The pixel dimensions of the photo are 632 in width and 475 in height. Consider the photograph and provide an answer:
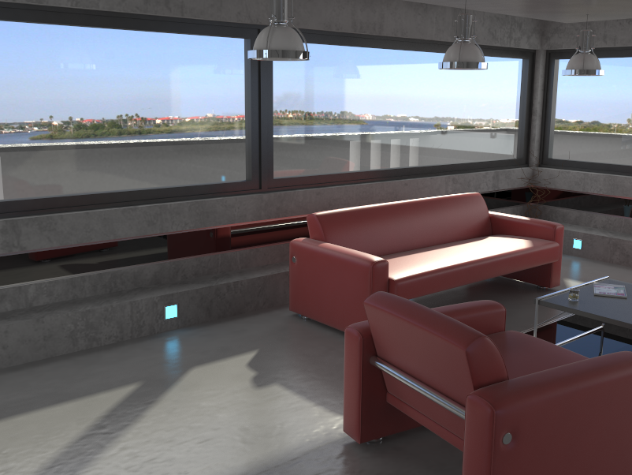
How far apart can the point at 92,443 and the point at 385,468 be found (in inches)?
62.4

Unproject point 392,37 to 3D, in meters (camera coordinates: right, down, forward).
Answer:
(0.80, -2.07, 7.19)

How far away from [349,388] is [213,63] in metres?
3.41

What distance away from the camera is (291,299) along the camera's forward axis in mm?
5973

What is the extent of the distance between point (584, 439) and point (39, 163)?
417 cm

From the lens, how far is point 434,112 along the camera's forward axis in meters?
7.89

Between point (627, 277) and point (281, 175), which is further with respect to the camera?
point (627, 277)

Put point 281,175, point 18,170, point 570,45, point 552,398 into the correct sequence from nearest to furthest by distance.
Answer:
point 552,398 → point 18,170 → point 281,175 → point 570,45

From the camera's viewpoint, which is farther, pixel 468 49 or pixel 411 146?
pixel 411 146

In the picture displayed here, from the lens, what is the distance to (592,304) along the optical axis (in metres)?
4.92

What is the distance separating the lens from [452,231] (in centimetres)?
680

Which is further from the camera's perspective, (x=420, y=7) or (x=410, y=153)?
(x=410, y=153)

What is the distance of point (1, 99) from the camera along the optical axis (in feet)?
16.5

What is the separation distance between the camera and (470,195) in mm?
7129

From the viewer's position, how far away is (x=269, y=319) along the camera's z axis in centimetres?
590

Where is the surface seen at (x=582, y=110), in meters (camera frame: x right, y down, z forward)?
(3.33, -1.58, 8.59)

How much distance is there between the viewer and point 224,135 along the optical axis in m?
6.21

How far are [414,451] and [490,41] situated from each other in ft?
18.8

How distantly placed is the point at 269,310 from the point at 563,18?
408 centimetres

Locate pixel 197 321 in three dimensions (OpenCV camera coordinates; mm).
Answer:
(-973, 690, 5797)

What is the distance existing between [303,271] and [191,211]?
1093mm

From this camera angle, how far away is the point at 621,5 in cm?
584

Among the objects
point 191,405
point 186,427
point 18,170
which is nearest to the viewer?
point 186,427
